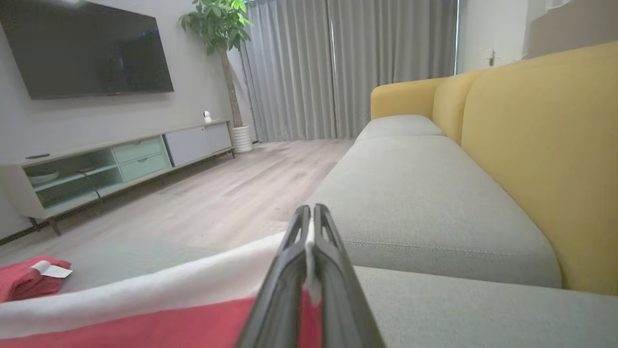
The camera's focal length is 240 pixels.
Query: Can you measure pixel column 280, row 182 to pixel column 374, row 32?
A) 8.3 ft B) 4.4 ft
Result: A) 8.3 ft
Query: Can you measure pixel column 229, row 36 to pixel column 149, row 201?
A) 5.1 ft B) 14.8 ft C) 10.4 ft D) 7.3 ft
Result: D) 7.3 ft
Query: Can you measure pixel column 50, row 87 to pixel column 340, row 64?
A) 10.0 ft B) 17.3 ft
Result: A) 10.0 ft
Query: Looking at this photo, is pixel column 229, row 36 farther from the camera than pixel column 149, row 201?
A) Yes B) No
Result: A) Yes
